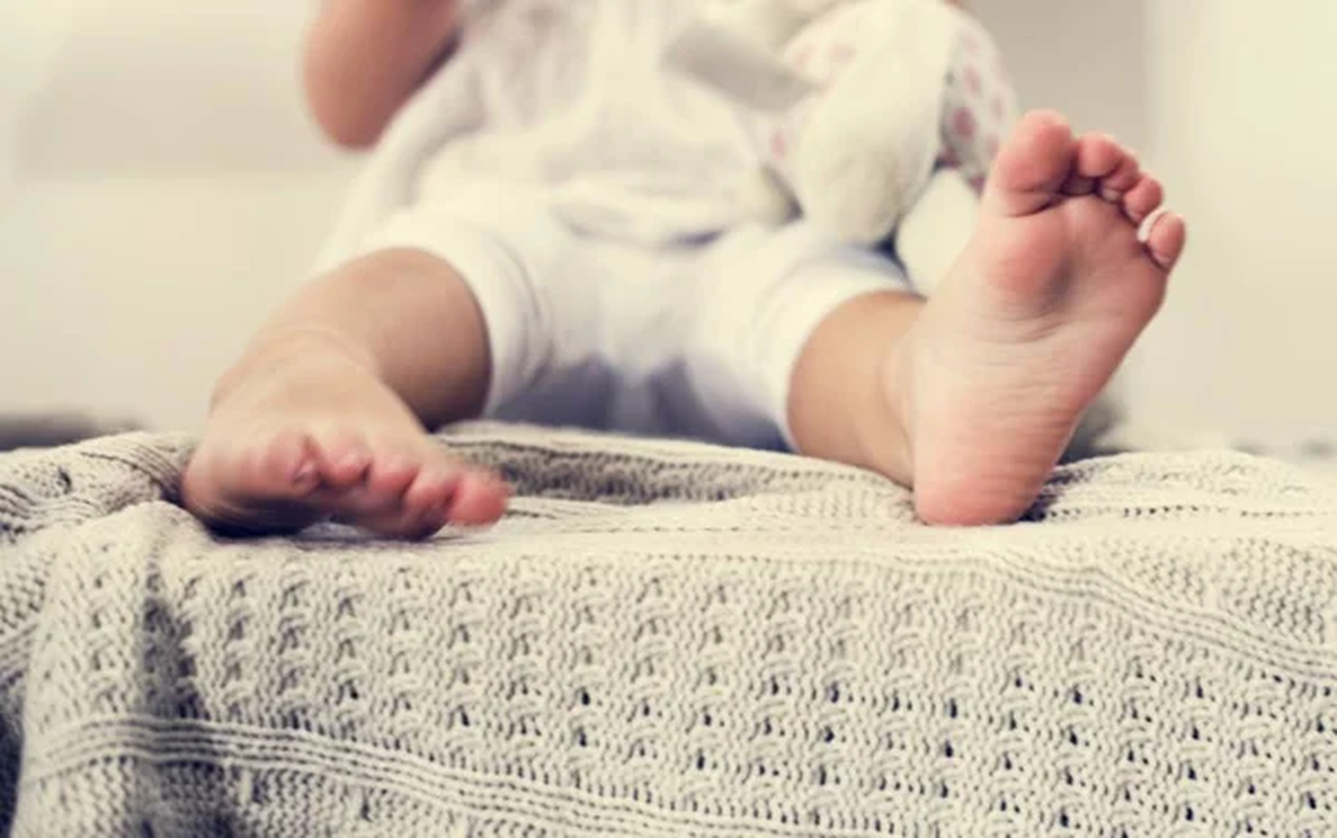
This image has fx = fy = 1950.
The plush toy ear seen at column 736, row 67 is at a depth of 75.9 cm.
